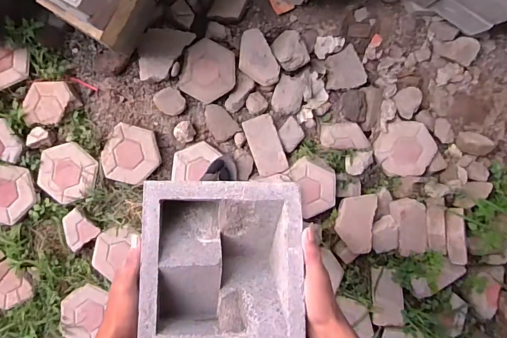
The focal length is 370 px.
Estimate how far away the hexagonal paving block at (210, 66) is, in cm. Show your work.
Endpoints: (206, 37), (206, 104)
Physical size ≈ 23.1 cm
Apparent size = 104 − 37 = 67 px
Distance from the camera = focal length × physical size / apparent size = 370 × 23.1 / 67 = 127.6 cm
